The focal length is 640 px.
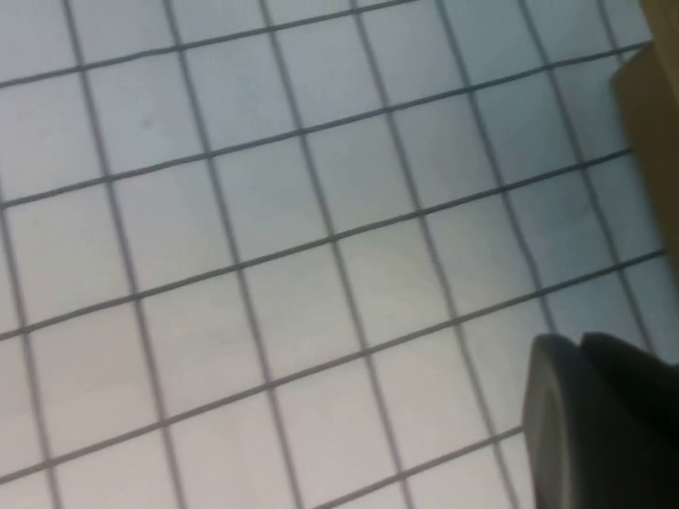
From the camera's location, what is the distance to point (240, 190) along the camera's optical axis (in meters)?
0.276

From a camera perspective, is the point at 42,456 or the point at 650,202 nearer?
the point at 42,456

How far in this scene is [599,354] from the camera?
104 millimetres

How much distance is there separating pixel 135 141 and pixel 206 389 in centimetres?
11.0

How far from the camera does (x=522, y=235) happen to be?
295 mm

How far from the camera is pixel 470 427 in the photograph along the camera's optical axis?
0.268 metres

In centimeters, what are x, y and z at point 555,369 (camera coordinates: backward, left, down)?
(-10.1, -3.5, 1.7)

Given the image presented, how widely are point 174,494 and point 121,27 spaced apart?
202mm

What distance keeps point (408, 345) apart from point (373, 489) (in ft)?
0.196

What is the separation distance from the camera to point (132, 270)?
0.262m

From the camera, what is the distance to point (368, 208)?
0.284 m

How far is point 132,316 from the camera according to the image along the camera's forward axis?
258mm

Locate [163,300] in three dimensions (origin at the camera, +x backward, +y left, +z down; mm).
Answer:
(-260, 68, 16)

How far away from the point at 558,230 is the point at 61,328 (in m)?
0.221

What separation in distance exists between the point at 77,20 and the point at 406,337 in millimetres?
203

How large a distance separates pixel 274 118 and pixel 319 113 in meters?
0.021

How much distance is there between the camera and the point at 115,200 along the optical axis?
270 millimetres

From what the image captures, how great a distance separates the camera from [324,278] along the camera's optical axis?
0.273 meters

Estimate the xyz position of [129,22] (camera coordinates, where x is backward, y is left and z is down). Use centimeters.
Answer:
(-28.9, 9.0, -10.7)
